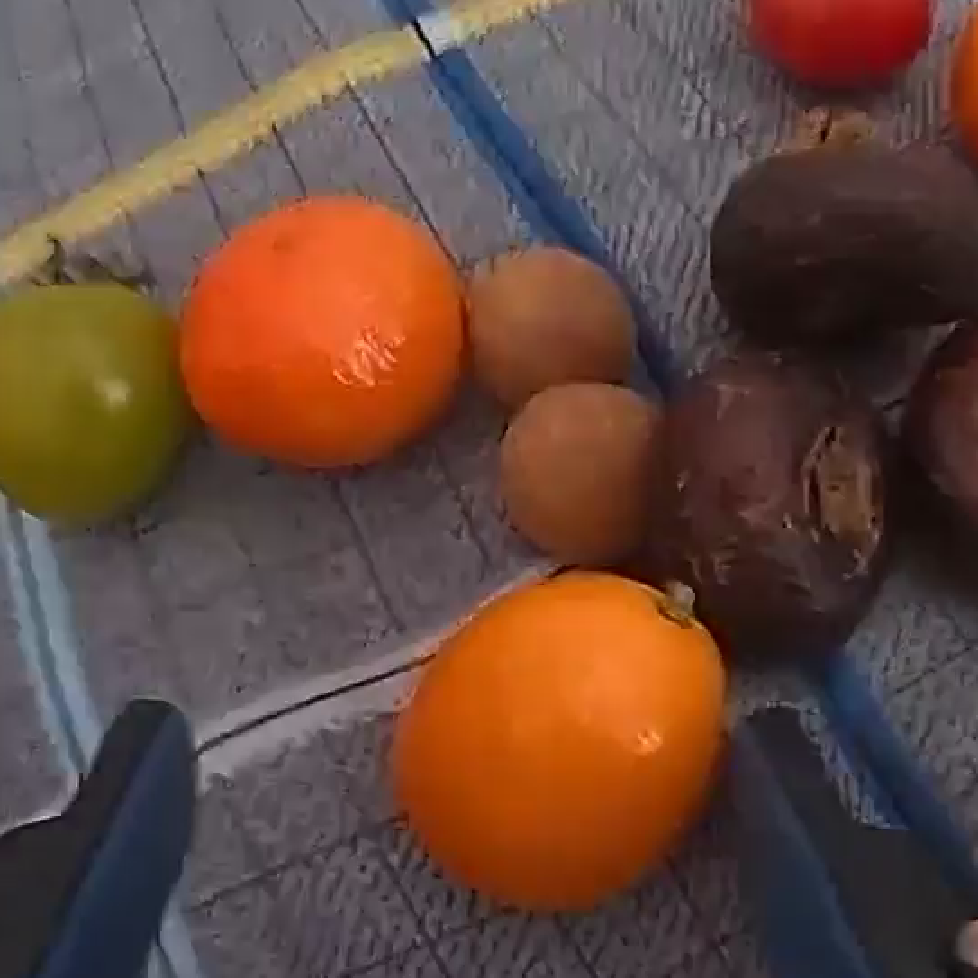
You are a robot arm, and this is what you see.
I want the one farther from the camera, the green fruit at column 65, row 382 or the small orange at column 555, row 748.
Of the green fruit at column 65, row 382 and the small orange at column 555, row 748, the one sitting further away is the green fruit.
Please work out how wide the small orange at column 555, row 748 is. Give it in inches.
The small orange at column 555, row 748 is roughly 1.3 in across.
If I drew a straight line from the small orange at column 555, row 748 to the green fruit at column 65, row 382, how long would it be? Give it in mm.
Taking depth into account, the small orange at column 555, row 748 and the green fruit at column 65, row 382 are 82 mm apart.
